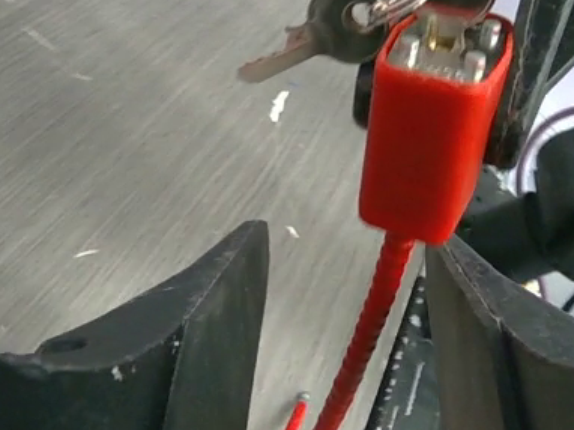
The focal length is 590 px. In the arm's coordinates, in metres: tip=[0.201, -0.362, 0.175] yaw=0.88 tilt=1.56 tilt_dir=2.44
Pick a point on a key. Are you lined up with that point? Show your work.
Key: at (331, 32)
Spot straight below the gripper: (98, 387)
Offset right in the picture ≈ -0.044 m, after correcting for the viewing angle (in raw pixels, the point is right of the landing spot)
Offset up in the picture ≈ -0.001 m
Picture right, in the arm's axes = (cos(yaw), sin(yaw)) = (cos(0.88), sin(0.88)) = (0.637, 0.771)
Picture up, in the arm's axes = (-sin(yaw), cos(yaw)) = (-0.771, 0.637)
Move = offset right × picture right + offset up × picture up = -0.044 × (0.637, 0.771) + (-0.001) × (-0.771, 0.637) = (-0.027, -0.035) m
Goal = tip + move = (0.201, -0.362) + (-0.027, -0.035) = (0.174, -0.397) m
Distance to move = √((-0.027)² + (-0.035)²) = 0.044 m
Lined up (within 0.02 m)? 0.044 ≥ 0.02, so no
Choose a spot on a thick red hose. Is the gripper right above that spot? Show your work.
Thick red hose: at (368, 331)
Spot straight below the gripper: (98, 387)
Offset right in the picture ≈ -0.003 m
Offset up in the picture ≈ -0.030 m, after correcting for the viewing angle (in raw pixels, the point is above the landing spot)
Picture right, in the arm's axes = (cos(yaw), sin(yaw)) = (cos(0.88), sin(0.88)) = (0.637, 0.771)
Picture up, in the arm's axes = (-sin(yaw), cos(yaw)) = (-0.771, 0.637)
Move = offset right × picture right + offset up × picture up = -0.003 × (0.637, 0.771) + (-0.030) × (-0.771, 0.637) = (0.021, -0.021) m
Goal = tip + move = (0.201, -0.362) + (0.021, -0.021) = (0.222, -0.383) m
Distance to move = √(0.021² + (-0.021)²) = 0.030 m
Lined up (within 0.02 m)? 0.030 ≥ 0.02, so no
